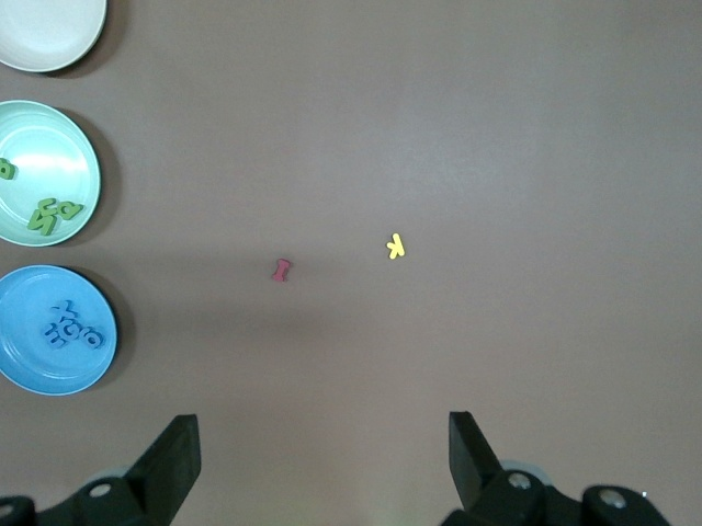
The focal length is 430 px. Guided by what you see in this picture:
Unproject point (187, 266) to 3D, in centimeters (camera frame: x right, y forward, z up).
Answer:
(-24.5, 62.4, -0.3)

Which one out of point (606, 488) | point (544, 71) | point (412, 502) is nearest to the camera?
point (606, 488)

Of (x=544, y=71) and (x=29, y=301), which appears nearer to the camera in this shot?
(x=544, y=71)

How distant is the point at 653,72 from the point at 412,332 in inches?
19.14

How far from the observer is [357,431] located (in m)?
0.657

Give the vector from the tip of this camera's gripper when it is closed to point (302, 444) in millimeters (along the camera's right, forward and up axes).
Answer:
(-69, 498, -222)

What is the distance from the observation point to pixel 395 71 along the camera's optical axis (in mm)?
578

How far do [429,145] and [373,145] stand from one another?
0.256 ft

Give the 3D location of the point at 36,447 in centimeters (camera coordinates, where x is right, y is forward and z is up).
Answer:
(-50.6, 67.2, -29.3)

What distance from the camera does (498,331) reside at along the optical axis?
0.629 m

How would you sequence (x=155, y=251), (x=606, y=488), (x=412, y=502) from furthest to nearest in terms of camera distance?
(x=412, y=502), (x=155, y=251), (x=606, y=488)

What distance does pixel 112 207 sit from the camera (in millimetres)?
613

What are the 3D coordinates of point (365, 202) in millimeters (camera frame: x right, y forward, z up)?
(18, 605, 89)

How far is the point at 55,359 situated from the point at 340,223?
1.591ft

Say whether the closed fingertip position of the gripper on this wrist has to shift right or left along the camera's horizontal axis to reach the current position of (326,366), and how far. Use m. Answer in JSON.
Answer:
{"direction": "left", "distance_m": 0.030}

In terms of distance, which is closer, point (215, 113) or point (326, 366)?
point (215, 113)

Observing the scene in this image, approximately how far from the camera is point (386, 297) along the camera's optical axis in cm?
62.5

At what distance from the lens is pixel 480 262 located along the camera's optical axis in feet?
2.015

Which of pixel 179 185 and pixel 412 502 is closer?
pixel 179 185

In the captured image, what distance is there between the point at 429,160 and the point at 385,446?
0.439 m

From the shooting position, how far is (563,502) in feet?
0.338

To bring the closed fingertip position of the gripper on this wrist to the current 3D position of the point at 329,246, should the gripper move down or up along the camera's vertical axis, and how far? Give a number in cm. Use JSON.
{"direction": "up", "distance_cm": 8.7}

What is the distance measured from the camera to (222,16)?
57.2 centimetres

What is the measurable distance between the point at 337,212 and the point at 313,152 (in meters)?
0.089

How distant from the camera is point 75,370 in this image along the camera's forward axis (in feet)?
2.110

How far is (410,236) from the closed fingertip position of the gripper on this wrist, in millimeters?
468

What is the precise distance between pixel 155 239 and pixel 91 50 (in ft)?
0.892
